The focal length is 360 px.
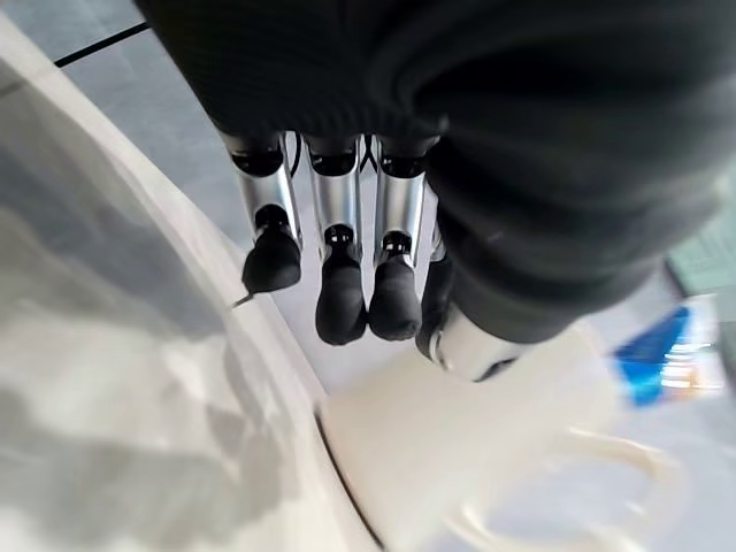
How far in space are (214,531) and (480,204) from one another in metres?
0.08

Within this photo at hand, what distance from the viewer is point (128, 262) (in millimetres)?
104

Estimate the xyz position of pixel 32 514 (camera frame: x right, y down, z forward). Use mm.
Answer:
(-48, 30, 50)

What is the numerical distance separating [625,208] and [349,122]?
45mm

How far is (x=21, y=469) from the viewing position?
5.8 centimetres

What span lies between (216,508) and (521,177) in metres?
0.09

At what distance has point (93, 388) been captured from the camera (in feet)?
0.26

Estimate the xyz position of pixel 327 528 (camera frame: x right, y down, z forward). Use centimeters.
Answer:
(-1.9, 8.8, 13.8)

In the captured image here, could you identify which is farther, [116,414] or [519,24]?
[116,414]

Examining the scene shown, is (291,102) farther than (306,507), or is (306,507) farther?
(306,507)

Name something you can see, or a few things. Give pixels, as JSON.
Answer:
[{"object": "cup", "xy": [484, 460]}]

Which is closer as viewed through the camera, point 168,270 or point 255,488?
point 255,488

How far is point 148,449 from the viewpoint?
0.08 m

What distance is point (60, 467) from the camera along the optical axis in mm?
65

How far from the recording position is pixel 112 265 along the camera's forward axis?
9.9 cm

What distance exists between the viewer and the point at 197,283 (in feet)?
0.45

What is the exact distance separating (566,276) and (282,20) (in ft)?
0.20

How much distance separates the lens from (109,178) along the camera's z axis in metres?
0.10
